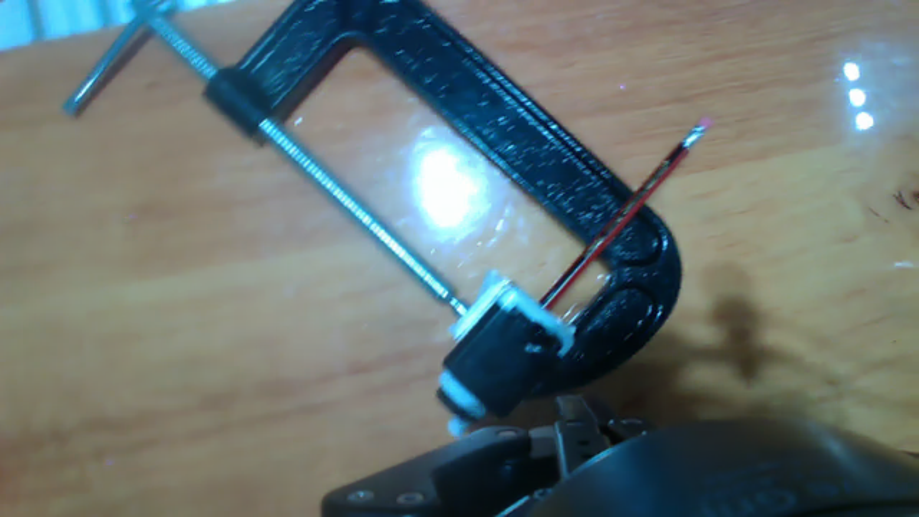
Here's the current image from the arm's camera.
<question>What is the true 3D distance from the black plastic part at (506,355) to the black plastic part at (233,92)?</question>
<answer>223 mm</answer>
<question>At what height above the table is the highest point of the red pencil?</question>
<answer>51 mm</answer>
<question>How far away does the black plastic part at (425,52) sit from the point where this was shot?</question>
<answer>396 mm</answer>
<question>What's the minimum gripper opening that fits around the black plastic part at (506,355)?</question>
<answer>48 mm</answer>
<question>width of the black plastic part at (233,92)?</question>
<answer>27 mm</answer>
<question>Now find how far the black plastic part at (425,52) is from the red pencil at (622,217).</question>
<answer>156 mm</answer>
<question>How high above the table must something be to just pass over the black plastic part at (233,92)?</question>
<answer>26 mm</answer>
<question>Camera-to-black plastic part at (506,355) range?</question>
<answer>332 mm</answer>
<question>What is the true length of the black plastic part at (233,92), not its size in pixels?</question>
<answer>39 mm</answer>
